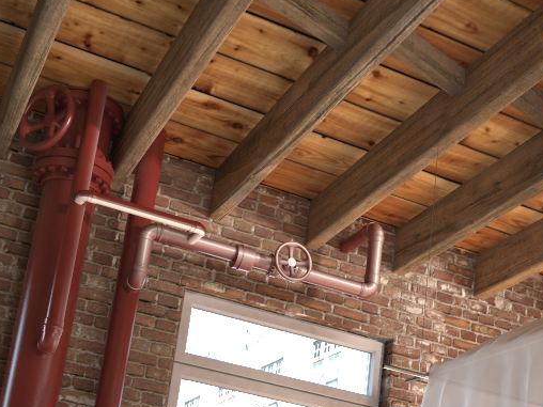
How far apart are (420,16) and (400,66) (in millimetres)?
725

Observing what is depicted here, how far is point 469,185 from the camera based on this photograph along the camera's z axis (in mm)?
5076

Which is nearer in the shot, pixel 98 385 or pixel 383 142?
pixel 98 385

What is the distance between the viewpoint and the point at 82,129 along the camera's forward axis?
14.9 feet

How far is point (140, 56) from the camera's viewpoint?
444 cm

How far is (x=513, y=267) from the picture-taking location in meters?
5.49

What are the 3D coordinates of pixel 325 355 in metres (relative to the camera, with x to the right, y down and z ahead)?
(0.31, 0.85, 5.29)

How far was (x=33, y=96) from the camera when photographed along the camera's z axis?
469 centimetres

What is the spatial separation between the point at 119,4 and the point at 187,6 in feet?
0.95

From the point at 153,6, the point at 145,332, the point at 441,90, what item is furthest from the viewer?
the point at 145,332

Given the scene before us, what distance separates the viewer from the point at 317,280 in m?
4.87

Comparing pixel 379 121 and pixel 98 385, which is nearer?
pixel 98 385

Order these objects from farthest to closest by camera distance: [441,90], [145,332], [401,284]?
1. [401,284]
2. [145,332]
3. [441,90]

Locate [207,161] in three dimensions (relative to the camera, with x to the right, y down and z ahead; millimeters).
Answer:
(-347, -218, 5207)

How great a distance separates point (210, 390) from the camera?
4915mm

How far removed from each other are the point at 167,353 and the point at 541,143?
2.10 m

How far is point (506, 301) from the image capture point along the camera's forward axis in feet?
19.2

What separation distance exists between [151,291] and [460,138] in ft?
5.71

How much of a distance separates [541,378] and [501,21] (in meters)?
1.55

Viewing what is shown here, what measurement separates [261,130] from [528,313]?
2.29 m

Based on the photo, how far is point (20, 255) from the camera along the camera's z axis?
4646 millimetres

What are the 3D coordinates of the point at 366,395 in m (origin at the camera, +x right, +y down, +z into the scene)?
(0.54, 1.09, 5.29)

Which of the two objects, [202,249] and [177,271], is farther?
[177,271]
